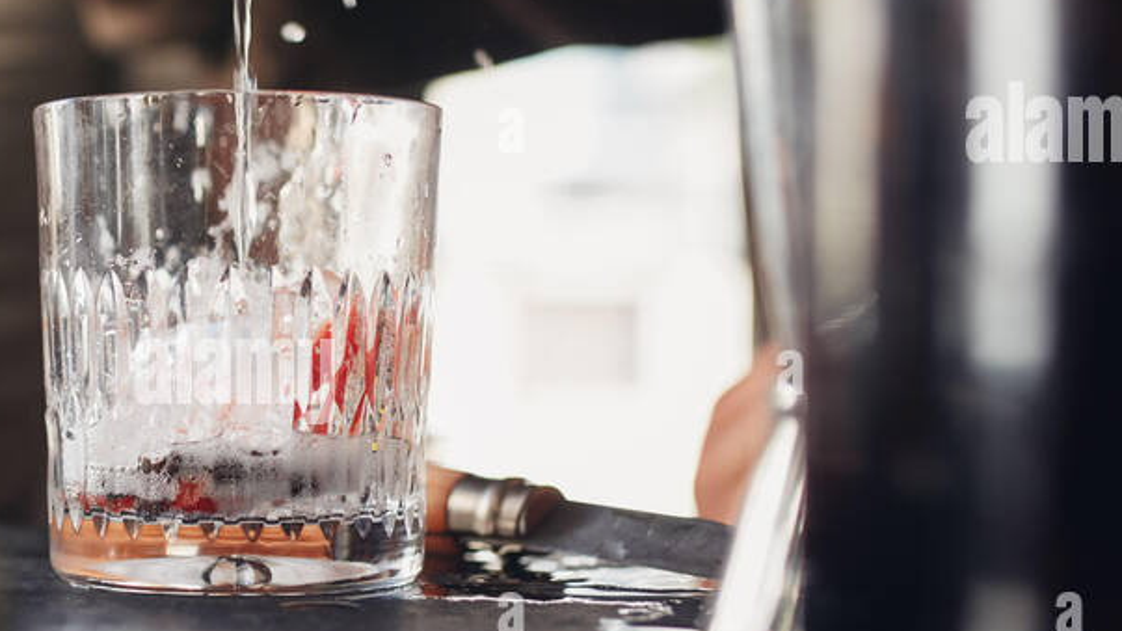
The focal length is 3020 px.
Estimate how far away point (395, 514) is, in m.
0.617
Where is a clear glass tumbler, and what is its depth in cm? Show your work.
Location: (237, 337)
Opposite edges: (233, 95), (237, 589)
Apparent span = √((237 - 233)² + (589 - 95)²) = 494 px
True span ≈ 10.2 cm
Depth = focal length × true span / apparent span = 3020 × 10.2 / 494 = 62.4 cm
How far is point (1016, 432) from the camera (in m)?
0.339
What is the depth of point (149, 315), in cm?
62.4
